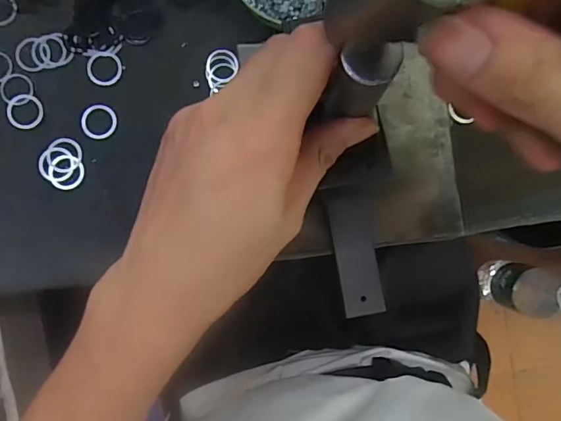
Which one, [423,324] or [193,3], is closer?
[193,3]

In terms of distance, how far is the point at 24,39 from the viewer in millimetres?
356

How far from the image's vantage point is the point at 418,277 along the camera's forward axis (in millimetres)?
463

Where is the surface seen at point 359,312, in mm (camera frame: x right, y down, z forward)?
(53, 69, 324)

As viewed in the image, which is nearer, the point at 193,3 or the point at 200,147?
the point at 200,147

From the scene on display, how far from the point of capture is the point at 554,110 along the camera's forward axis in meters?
0.137

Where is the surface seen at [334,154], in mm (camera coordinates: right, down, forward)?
(27, -28, 244)

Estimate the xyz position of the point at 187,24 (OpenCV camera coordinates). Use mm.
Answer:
(-70, -140, 362)

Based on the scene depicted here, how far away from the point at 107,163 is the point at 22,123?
6.8 centimetres

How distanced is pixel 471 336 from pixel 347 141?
1.098 feet

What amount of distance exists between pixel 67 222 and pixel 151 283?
17.3 cm

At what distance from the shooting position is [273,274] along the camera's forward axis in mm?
480

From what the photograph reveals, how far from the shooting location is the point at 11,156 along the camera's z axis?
351mm

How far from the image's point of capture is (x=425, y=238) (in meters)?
0.344

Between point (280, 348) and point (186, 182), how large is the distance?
12.14 inches

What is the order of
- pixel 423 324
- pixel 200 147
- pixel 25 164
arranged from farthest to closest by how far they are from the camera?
1. pixel 423 324
2. pixel 25 164
3. pixel 200 147

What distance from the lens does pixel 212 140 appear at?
0.665 feet

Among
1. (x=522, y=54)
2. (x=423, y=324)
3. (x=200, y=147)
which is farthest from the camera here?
(x=423, y=324)

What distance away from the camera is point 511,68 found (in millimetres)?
139

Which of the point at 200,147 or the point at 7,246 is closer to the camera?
the point at 200,147

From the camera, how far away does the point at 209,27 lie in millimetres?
360

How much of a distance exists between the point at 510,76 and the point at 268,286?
0.366 meters

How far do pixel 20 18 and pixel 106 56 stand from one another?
69mm
